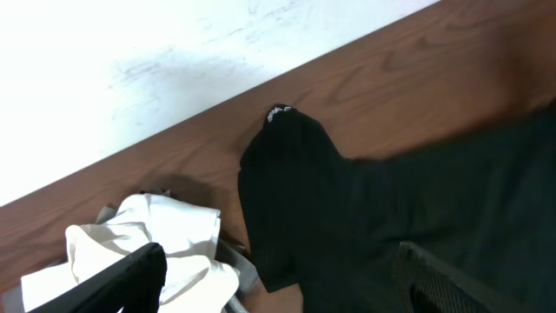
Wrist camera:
(1) Gust hitting the black fabric at 458,196 on its centre-facing side: would it move right or left in the photo?
Solution: right
(2) After a pan to centre the white garment at 155,218 that goes twice as far as needed, on which side of centre does the white garment at 155,218 end up, right or left?
Solution: right
